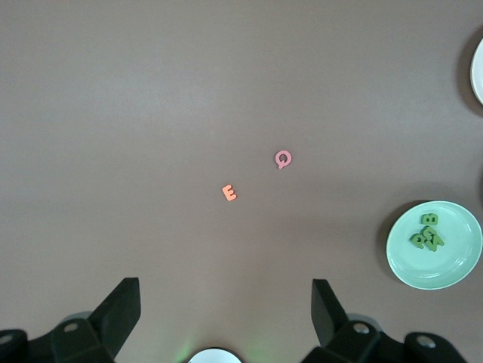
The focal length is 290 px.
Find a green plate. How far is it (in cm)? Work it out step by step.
Pixel: (445, 265)
Opposite edges: (434, 201), (434, 290)
Span in pixels = 290 - 201 = 89 px
Actual span ~ 19.9 cm
Depth = focal length * actual span / span in pixels = 290 * 19.9 / 89 = 64.8 cm
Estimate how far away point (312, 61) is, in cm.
58.4
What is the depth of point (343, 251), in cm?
65.1
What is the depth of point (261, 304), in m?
0.681
